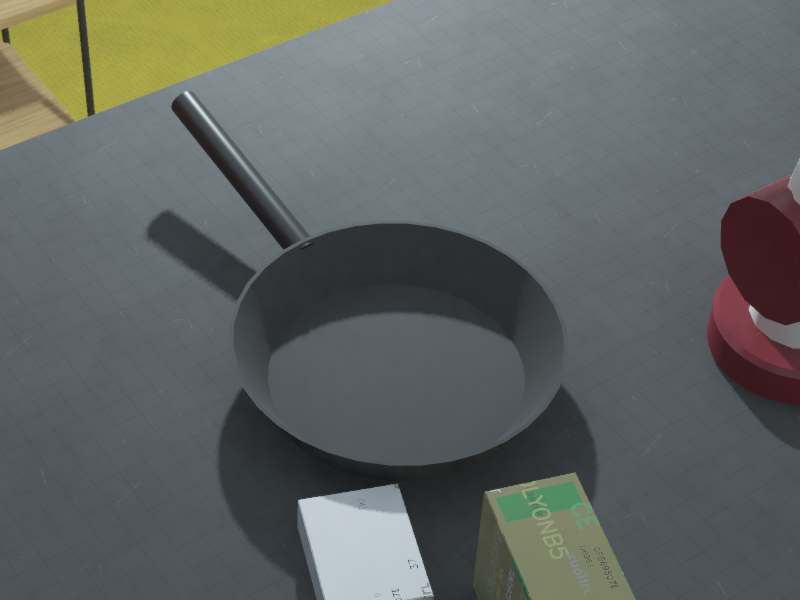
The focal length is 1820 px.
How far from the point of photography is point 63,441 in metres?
1.266

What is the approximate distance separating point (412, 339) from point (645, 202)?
25.1cm

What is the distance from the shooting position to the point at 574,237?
1.436m

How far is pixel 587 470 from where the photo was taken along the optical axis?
126.8cm

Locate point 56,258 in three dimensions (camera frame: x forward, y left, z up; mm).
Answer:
(1394, 262, 32)

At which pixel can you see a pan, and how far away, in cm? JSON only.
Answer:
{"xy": [386, 334], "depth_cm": 134.7}

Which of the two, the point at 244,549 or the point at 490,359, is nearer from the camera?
the point at 244,549

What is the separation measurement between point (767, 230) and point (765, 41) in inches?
17.04

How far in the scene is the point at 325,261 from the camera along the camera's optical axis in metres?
1.365

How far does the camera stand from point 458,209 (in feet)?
4.770

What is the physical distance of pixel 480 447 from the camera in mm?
1273

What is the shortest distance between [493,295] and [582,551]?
0.311 meters

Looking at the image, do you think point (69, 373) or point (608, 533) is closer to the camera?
point (608, 533)

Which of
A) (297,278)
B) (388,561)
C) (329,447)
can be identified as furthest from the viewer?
(297,278)

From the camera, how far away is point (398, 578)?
3.802ft

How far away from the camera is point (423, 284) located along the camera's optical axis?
1.383 metres

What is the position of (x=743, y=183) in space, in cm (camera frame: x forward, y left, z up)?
(149.1, -28.1, 9.5)

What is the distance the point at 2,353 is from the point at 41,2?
3.512ft
